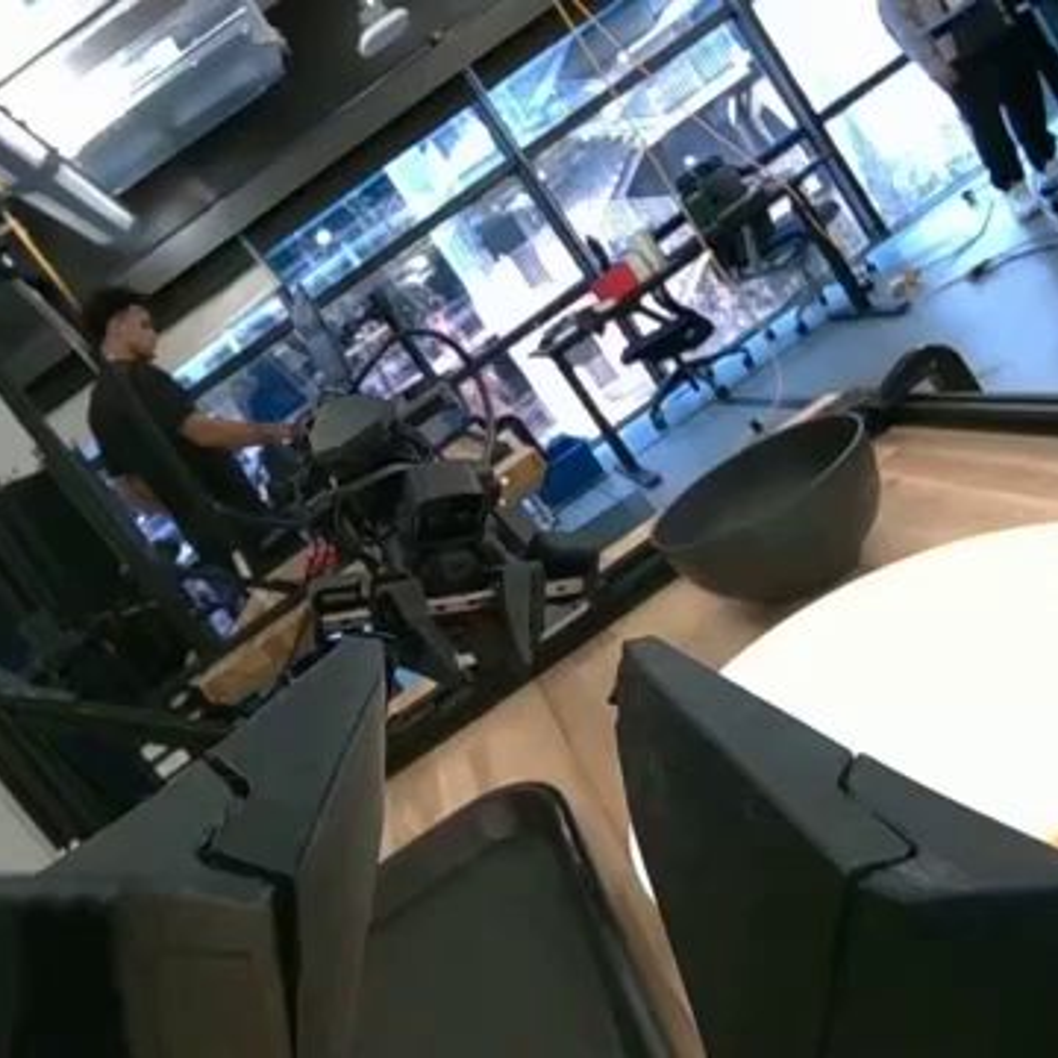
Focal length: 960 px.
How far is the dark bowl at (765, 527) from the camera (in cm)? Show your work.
Real size ≈ 12.8 cm
Edges: (689, 578), (875, 464)
Size in pixels = sqrt((875 - 689)^2 + (578 - 464)^2) = 218 px
Distance from the camera = focal length * real size / size in pixels = 960 * 12.8 / 218 = 56.4 cm
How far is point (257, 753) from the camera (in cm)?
7.5
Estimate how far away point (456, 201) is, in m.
3.908
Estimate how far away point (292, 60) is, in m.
3.801
